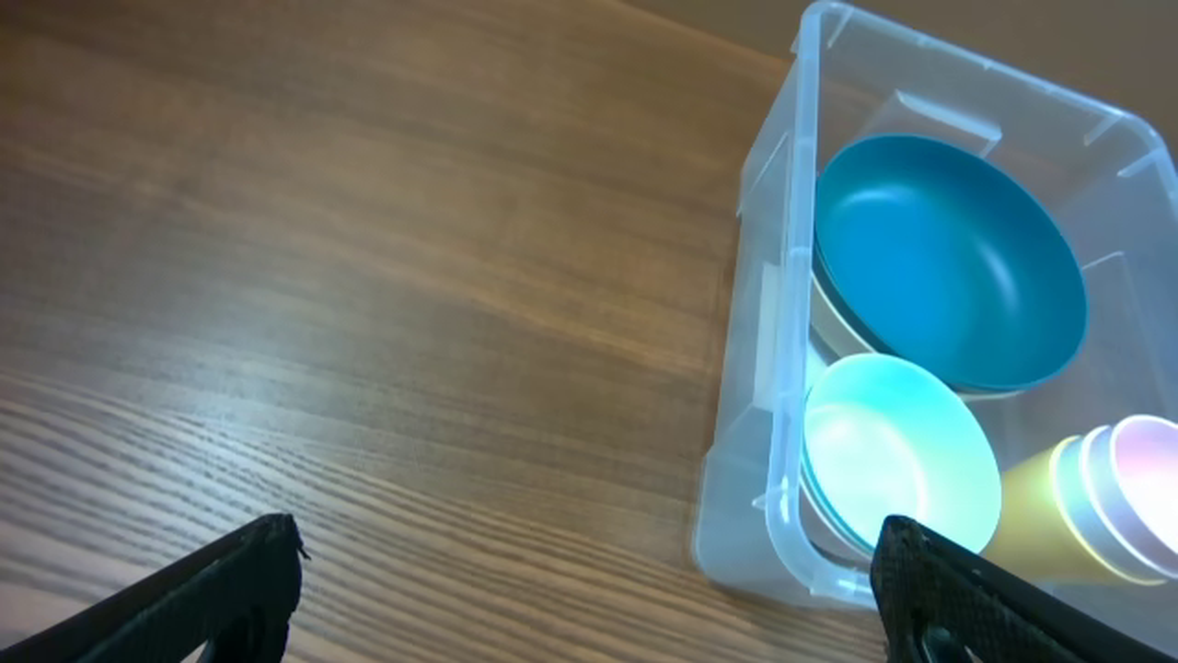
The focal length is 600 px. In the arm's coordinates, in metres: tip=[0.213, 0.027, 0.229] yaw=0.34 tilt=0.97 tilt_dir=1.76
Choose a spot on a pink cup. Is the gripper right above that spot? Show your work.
Pink cup: pixel (1131, 452)
Going straight down, the gripper lands at: (484, 621)
Gap right in the picture ≈ 0.300 m
Gap up in the picture ≈ 0.073 m
Picture right, in the arm's axes = (cos(yaw), sin(yaw)) = (cos(0.34), sin(0.34)) = (0.943, 0.333)
Picture up, in the arm's axes = (-sin(yaw), cos(yaw)) = (-0.333, 0.943)
Move = gap right × picture right + gap up × picture up = 0.300 × (0.943, 0.333) + 0.073 × (-0.333, 0.943) = (0.259, 0.169) m
Goal = tip + move = (0.213, 0.027) + (0.259, 0.169) = (0.472, 0.196) m
Length of the move = √(0.259² + 0.169²) = 0.309 m
Lined up (within 0.02 m)? 0.309 ≥ 0.02, so no
